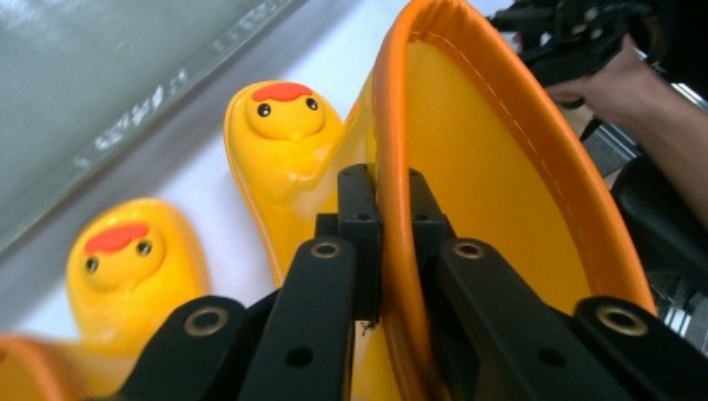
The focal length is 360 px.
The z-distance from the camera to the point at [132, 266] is 8.7 inches.
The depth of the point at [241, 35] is 12.7 inches.
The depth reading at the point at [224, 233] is 11.2 inches.
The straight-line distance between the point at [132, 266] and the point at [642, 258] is 20.9 inches.
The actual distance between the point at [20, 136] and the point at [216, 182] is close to 5.6 inches.
